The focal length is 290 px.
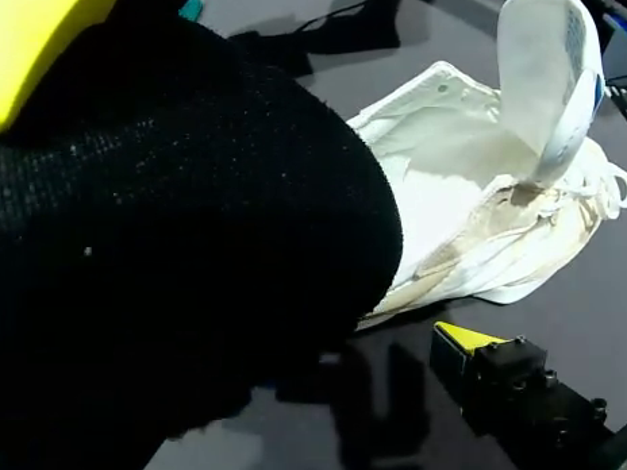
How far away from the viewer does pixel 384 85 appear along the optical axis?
0.245 metres

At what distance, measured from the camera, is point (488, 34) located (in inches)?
10.34

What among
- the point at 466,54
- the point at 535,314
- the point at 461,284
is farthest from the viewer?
the point at 466,54

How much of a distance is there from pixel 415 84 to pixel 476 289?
0.099 metres

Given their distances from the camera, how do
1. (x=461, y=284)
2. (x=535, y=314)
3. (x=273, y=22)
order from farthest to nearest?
(x=273, y=22)
(x=535, y=314)
(x=461, y=284)

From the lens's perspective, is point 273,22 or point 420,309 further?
point 273,22

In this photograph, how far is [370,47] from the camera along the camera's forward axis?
0.271 meters

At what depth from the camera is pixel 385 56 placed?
26.3cm

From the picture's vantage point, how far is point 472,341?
0.272ft

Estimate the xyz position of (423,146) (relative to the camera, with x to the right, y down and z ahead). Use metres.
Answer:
(0.057, -0.046, 0.136)

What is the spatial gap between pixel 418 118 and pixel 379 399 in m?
0.163

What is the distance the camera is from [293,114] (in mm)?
63

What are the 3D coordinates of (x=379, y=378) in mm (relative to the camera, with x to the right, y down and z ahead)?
(39, 92, 162)

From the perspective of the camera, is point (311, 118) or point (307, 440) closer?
point (311, 118)

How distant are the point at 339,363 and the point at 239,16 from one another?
0.496 metres

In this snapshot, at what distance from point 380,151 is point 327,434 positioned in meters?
0.174

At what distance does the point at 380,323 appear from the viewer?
173mm

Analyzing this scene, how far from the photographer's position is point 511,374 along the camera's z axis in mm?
57

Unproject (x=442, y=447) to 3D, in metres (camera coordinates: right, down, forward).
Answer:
(0.080, 0.142, 0.135)

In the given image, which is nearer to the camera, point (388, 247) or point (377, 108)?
point (388, 247)

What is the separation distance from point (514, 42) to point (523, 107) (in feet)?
0.105

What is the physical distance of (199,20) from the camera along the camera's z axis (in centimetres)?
38.6

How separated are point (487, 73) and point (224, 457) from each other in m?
0.433
